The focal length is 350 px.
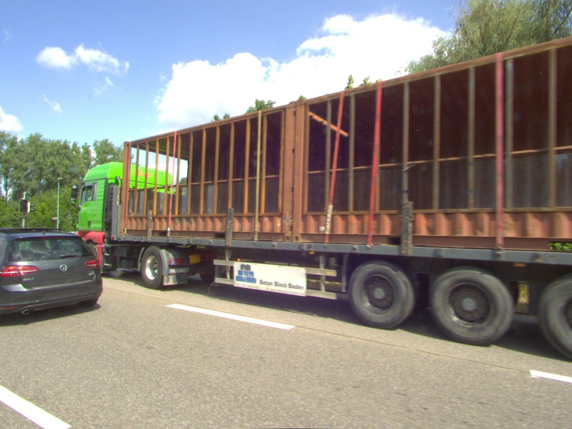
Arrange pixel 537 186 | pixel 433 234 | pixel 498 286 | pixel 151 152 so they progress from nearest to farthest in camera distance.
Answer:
1. pixel 498 286
2. pixel 433 234
3. pixel 537 186
4. pixel 151 152

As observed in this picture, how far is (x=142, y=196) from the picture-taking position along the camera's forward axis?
10.6 meters

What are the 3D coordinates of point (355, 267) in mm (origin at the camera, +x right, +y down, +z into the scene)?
(1162, 845, 5786)

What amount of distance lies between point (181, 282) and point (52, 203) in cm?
8246

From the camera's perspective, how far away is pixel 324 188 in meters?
8.96

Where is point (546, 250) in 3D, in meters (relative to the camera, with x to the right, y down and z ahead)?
(3.23, 0.43, 4.28)

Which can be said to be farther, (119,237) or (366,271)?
(119,237)

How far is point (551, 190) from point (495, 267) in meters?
2.32

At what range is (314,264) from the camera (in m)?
6.83

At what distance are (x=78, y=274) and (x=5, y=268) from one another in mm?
972

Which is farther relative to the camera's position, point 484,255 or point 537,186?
point 537,186

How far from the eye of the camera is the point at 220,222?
7.65 meters

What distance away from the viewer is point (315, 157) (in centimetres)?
633

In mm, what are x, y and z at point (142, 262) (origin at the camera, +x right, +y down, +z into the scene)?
(-4256, 1387, 10502)

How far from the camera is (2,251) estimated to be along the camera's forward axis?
18.0ft

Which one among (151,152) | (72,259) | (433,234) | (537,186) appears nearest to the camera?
(433,234)

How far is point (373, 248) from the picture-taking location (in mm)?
5546

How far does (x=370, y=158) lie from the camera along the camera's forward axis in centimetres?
827

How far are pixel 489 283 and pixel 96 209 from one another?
36.1 ft

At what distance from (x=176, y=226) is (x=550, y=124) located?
800 cm

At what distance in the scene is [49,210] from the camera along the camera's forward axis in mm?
78501

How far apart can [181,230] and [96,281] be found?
8.28 ft
